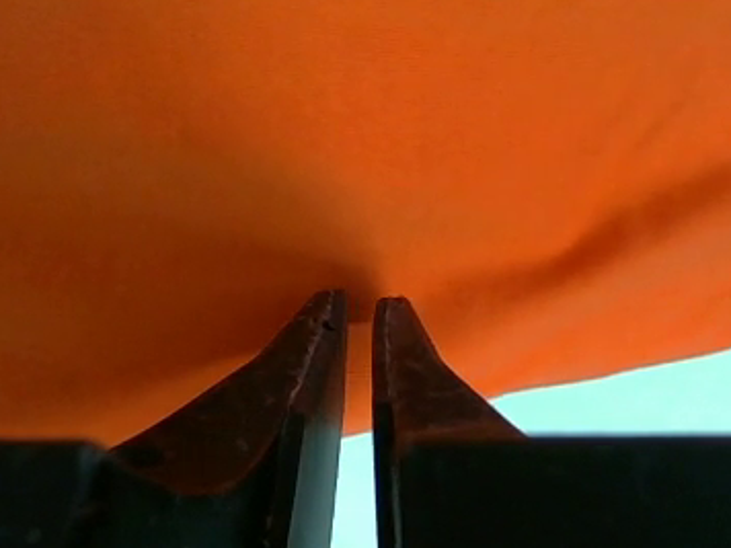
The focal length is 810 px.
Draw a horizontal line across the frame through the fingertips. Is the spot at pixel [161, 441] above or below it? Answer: below
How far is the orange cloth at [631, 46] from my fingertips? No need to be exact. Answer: approx. 7 centimeters
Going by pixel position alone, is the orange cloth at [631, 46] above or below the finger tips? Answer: above
